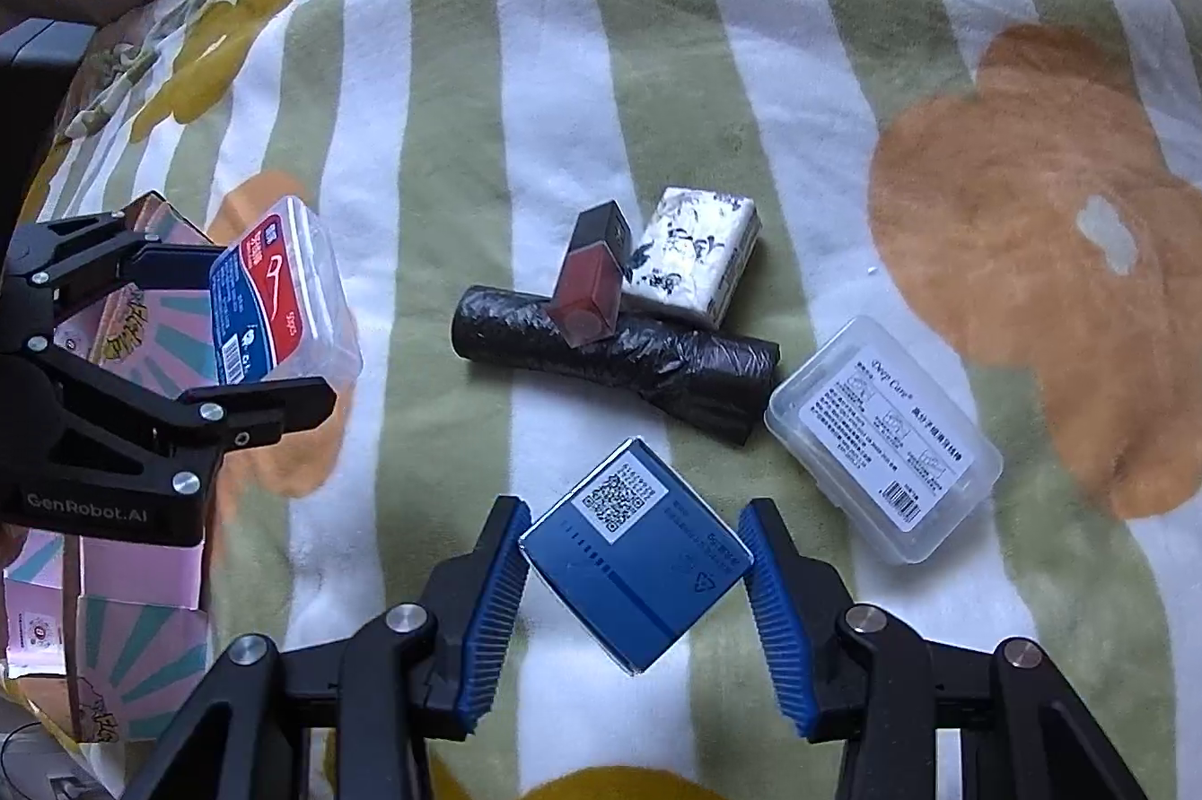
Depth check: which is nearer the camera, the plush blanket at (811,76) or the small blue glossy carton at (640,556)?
The small blue glossy carton is nearer.
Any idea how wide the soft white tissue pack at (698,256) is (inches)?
About 2.0 inches.
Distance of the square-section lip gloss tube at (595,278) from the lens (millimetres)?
220 millimetres or so.
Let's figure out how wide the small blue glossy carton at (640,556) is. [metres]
My estimate is 0.035 metres.
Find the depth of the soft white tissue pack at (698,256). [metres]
Roughly 0.232 metres.
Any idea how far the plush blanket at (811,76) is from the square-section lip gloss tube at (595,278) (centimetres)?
Just about 17.6 centimetres.
